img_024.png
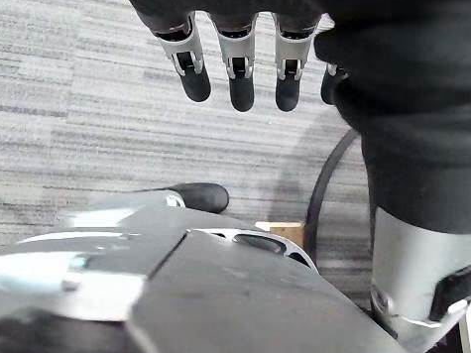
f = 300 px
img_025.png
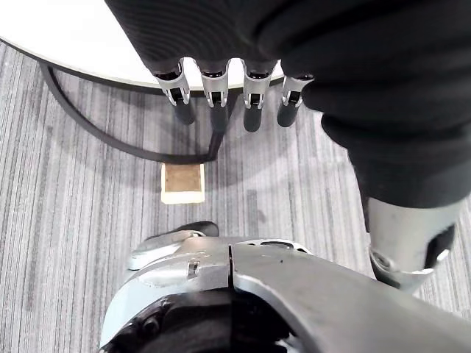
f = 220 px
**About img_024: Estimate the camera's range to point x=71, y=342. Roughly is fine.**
8 cm

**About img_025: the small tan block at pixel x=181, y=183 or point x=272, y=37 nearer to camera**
Point x=272, y=37

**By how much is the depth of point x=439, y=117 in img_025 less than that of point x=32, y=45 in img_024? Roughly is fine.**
54 cm

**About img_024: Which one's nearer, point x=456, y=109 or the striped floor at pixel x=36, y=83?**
Point x=456, y=109

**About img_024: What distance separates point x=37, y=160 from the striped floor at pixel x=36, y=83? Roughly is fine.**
14 cm

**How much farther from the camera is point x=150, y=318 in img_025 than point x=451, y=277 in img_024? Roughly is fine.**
5 cm

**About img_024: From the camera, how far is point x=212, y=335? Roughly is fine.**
8 cm

